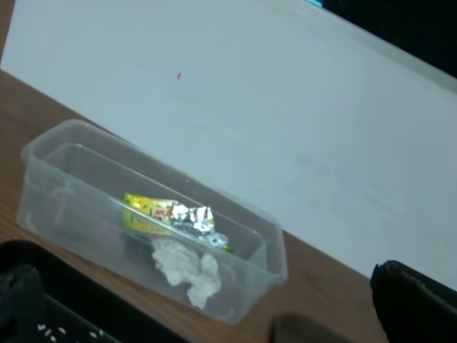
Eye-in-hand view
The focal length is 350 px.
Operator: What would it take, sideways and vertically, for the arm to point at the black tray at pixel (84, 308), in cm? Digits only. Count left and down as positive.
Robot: (+11.7, +20.8)
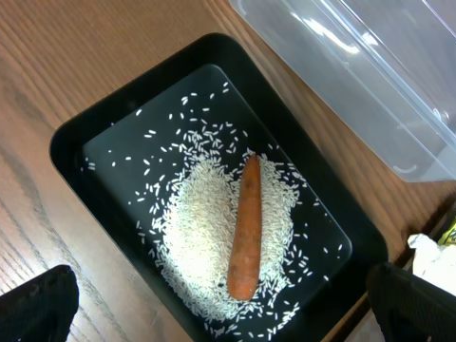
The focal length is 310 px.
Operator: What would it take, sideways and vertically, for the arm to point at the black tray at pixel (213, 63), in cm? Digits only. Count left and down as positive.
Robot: (+0.8, -3.4)
